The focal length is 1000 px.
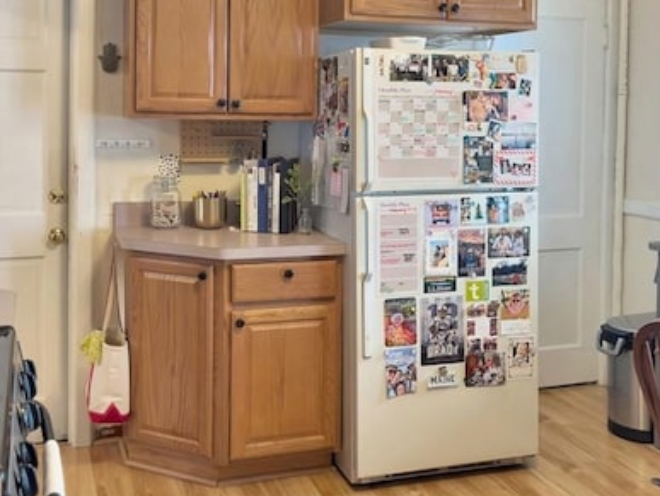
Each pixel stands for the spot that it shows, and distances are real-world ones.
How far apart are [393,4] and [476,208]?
83 cm

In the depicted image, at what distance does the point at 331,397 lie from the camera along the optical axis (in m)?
3.77

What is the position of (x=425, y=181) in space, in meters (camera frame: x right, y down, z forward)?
(0.35, -0.24, 3.64)

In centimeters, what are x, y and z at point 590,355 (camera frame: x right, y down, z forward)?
(133, 55, 502)

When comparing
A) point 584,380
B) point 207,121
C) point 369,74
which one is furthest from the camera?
point 584,380

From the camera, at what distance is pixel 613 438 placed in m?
4.21

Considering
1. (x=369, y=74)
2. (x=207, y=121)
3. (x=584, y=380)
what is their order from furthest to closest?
(x=584, y=380)
(x=207, y=121)
(x=369, y=74)

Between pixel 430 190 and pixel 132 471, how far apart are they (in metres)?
1.56

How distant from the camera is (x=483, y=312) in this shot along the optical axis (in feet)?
12.3

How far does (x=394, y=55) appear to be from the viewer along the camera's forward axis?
3560 millimetres

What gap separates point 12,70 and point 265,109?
102 centimetres

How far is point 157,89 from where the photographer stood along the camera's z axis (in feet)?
12.5

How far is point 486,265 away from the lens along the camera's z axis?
3.74 metres

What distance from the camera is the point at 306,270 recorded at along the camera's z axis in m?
3.70

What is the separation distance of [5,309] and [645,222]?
10.1ft

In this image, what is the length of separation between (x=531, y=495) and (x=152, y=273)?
1625 millimetres

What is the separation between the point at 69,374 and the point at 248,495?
1017 millimetres

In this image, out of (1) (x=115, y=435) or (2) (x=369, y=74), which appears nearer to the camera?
(2) (x=369, y=74)

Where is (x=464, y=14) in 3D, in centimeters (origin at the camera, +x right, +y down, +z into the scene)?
(52, -90, 385)

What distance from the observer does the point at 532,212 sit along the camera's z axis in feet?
12.4

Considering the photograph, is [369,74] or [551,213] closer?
[369,74]

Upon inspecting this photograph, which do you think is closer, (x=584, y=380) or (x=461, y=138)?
(x=461, y=138)

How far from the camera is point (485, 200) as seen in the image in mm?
3712
